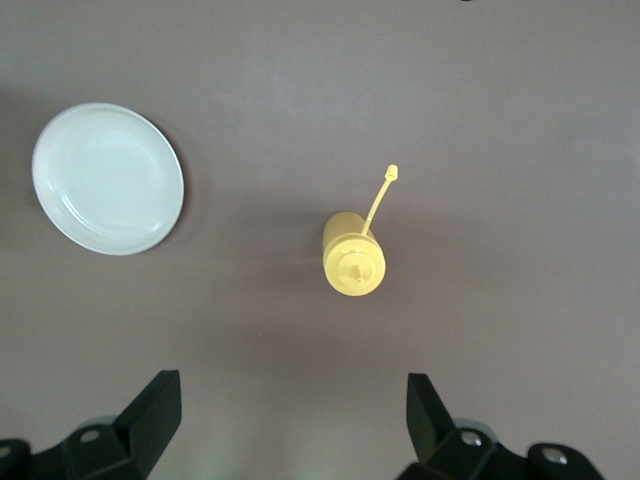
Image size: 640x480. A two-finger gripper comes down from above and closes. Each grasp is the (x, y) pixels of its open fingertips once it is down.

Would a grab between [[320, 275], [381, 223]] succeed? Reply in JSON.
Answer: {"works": true}

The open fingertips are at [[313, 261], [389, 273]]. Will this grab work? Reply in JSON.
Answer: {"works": true}

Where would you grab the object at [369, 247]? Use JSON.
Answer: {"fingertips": [[327, 233], [386, 277]]}

